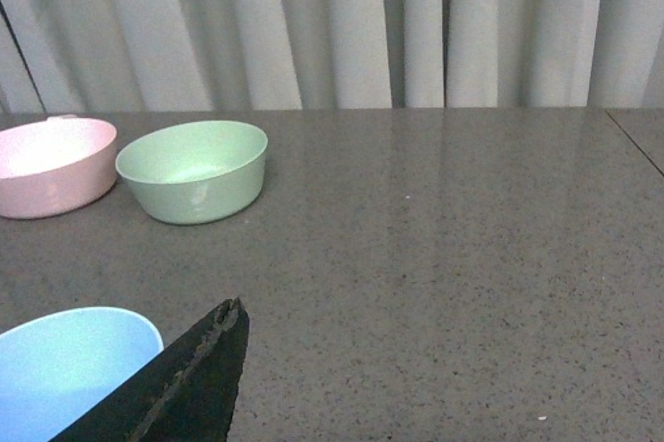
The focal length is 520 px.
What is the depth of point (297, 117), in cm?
61.3
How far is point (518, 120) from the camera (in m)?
0.595
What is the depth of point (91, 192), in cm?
43.6
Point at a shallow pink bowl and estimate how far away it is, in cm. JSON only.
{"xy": [42, 180], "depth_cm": 40.3}
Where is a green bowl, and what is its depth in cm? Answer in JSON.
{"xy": [180, 156], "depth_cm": 48.0}
